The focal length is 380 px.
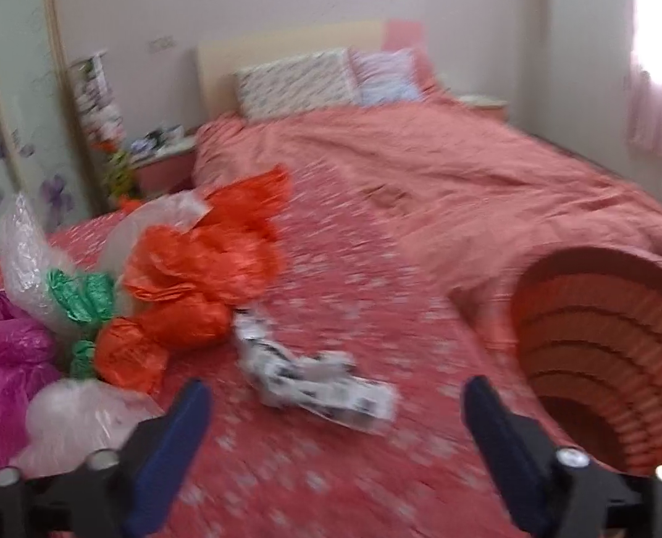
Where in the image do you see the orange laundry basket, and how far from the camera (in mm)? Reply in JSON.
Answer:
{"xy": [644, 364], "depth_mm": 312}

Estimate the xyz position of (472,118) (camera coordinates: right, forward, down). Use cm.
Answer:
(71.7, 174.9, -77.7)

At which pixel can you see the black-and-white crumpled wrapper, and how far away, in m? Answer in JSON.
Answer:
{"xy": [317, 383], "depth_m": 0.204}

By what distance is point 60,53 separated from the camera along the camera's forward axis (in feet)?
5.331

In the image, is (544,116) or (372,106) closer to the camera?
(372,106)

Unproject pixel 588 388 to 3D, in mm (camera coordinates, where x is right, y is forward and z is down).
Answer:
(327, 385, 149)

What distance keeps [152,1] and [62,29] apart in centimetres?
61.8

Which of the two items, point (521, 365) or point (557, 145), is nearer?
point (521, 365)

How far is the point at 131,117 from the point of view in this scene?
6.689ft

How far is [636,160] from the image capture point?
1.859 meters

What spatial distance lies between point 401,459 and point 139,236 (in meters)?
0.248

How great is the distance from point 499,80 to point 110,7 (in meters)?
2.822

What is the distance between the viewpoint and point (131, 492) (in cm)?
6.1

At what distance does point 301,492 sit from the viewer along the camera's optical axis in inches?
6.30

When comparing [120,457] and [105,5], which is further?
[105,5]

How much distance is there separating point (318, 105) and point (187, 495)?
6.995ft

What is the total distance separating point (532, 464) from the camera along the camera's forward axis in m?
0.066

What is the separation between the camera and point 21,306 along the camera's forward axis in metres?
0.182

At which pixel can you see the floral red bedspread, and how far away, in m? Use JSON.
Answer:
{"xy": [317, 531], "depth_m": 0.142}

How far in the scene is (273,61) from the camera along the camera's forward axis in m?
2.031

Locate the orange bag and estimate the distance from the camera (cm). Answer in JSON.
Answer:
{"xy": [199, 284], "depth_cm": 24.4}
